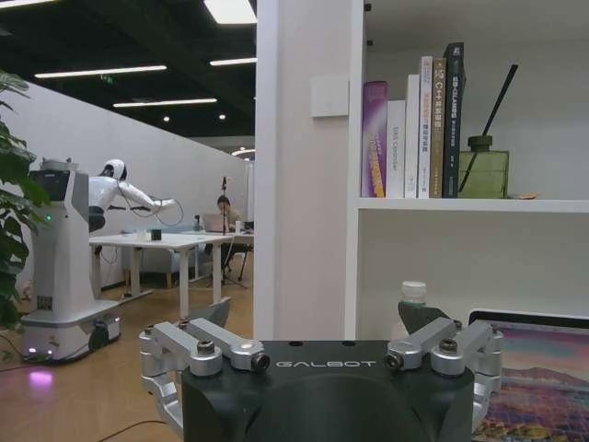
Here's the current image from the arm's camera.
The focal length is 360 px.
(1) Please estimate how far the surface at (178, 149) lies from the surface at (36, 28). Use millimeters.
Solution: 2785
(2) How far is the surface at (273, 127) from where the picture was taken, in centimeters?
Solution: 84.9
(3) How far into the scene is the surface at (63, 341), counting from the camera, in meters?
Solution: 2.290
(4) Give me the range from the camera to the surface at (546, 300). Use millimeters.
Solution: 743
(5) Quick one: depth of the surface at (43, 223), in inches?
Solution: 79.5
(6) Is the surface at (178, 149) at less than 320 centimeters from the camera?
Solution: no
